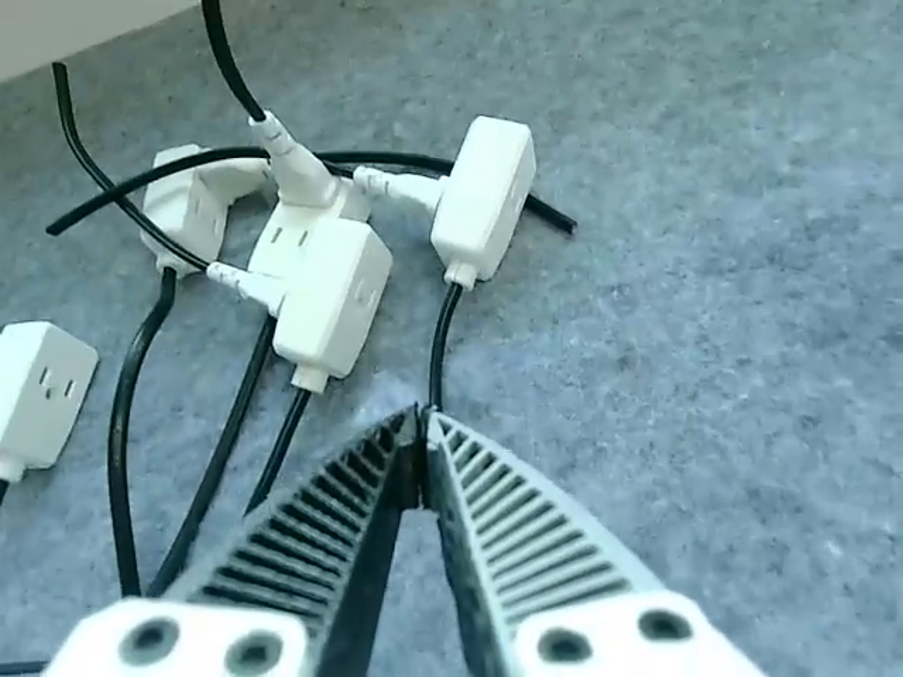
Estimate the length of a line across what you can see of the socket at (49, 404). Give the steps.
Real size ≈ 5.1 cm
Edges: (49, 322), (49, 467)
Size in the image = 467 − 322 = 145 px
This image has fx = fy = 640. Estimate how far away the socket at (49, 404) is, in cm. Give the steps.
Depth = focal length × real size / size in the image = 640 × 5.1 / 145 = 22.5 cm
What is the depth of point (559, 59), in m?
0.269
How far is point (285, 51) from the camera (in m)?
0.329
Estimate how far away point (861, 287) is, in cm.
18.1
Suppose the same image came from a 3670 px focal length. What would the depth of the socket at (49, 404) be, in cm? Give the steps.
Depth = focal length × real size / size in the image = 3670 × 5.1 / 145 = 129.1 cm
